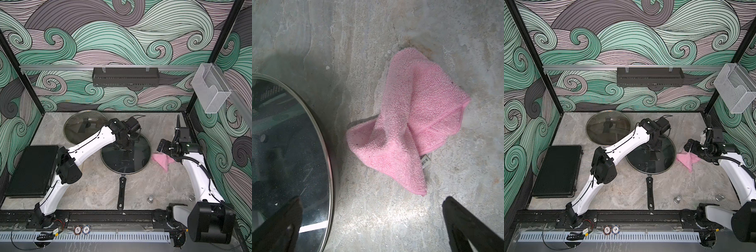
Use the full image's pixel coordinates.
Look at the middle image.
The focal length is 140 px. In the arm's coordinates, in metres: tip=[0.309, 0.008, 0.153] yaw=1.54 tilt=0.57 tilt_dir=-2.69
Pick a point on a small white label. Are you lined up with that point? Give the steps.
Small white label: pixel (424, 162)
Where the gripper would land: (392, 167)
Gap right in the picture ≈ 0.044 m
Gap up in the picture ≈ 0.000 m
Picture right, in the arm's axes = (cos(yaw), sin(yaw)) = (cos(1.54), sin(1.54)) = (0.031, 1.000)
Picture up, in the arm's axes = (-sin(yaw), cos(yaw)) = (-1.000, 0.031)
Move = gap right × picture right + gap up × picture up = 0.044 × (0.031, 1.000) + 0.000 × (-1.000, 0.031) = (0.001, 0.044) m
New position = tip + move = (0.309, 0.008) + (0.001, 0.044) = (0.310, 0.052) m
Distance to move = √(0.001² + 0.044²) = 0.044 m
Lined up (within 0.02 m)? 0.044 ≥ 0.02, so no
